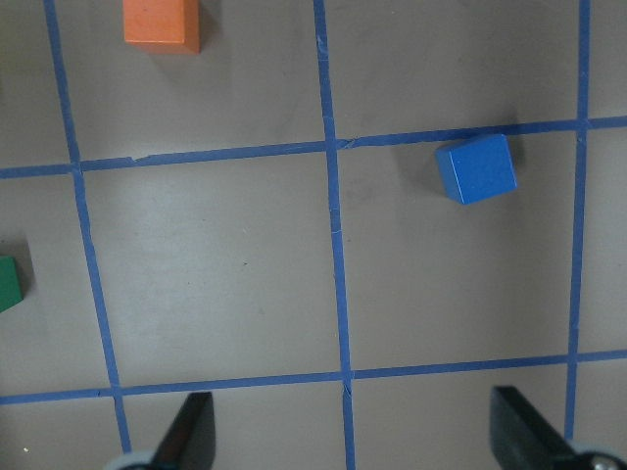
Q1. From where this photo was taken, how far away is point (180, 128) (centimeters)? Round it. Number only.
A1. 43

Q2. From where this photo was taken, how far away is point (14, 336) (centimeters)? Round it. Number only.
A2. 47

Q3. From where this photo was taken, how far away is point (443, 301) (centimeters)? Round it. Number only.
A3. 46

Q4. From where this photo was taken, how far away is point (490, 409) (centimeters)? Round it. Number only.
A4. 49

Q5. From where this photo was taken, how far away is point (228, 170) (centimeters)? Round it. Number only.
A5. 43

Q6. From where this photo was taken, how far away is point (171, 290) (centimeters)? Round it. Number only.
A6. 46

